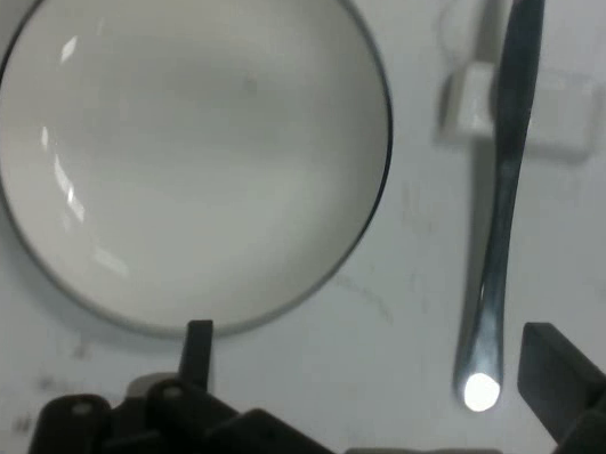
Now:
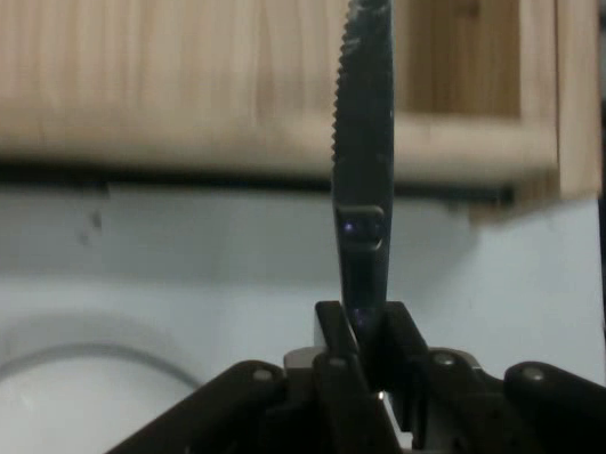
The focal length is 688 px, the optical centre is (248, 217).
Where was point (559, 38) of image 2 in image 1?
out of view
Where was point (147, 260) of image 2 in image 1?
out of view
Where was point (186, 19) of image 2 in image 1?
out of view
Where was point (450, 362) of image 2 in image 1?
on the gripper
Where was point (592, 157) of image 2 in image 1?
out of view
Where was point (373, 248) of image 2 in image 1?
moved
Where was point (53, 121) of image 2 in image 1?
out of view
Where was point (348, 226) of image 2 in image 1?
moved
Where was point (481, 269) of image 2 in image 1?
out of view
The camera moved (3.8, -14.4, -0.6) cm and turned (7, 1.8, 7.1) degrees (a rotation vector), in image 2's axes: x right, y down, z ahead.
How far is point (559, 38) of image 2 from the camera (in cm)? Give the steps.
Match in image 1: out of view, so can't triangulate
Depth by eye ≈ 27.0 cm
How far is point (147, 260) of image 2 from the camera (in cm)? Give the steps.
Match in image 1: out of view, so can't triangulate
Depth by eye ≈ 36.1 cm
